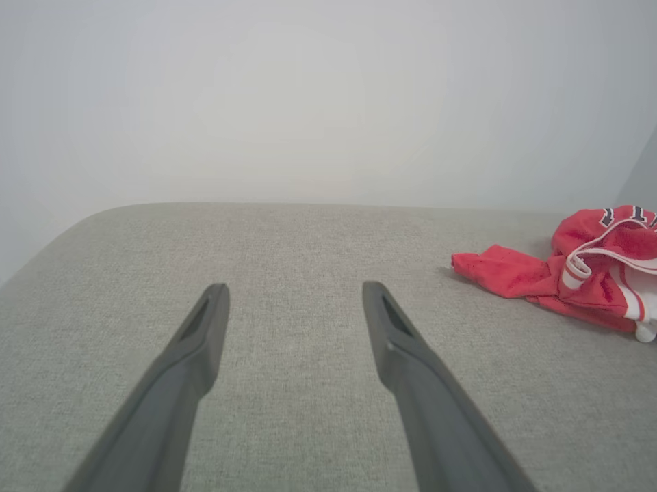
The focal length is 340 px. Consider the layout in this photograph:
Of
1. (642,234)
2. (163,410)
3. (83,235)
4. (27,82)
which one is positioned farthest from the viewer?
(27,82)

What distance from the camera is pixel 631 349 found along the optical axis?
0.266 metres

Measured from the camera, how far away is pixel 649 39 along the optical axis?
590mm

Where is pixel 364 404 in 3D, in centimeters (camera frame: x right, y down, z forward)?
(2.3, 10.3, 21.4)

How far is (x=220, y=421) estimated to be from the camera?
7.75 inches

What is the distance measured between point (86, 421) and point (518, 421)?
27.3 cm

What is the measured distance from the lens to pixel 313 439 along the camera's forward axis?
19.4 cm

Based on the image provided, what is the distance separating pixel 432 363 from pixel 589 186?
836 mm

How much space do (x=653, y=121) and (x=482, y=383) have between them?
74.9 cm

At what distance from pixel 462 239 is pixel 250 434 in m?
0.311

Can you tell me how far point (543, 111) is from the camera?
635 mm

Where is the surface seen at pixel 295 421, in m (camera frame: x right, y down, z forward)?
(-0.020, 0.110, 0.201)

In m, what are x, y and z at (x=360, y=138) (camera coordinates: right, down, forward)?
(0.058, -0.197, 0.627)

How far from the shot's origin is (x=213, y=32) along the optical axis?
20.52 inches

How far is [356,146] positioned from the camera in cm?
63.3

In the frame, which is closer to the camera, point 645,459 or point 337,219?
point 645,459

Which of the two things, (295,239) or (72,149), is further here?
(72,149)

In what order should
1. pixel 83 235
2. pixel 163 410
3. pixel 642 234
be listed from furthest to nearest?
pixel 83 235 → pixel 642 234 → pixel 163 410

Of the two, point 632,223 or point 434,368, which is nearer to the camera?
point 434,368

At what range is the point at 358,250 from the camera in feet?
1.187

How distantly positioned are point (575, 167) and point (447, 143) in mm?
273

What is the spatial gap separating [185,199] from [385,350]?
65.3 cm

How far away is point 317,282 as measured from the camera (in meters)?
0.311
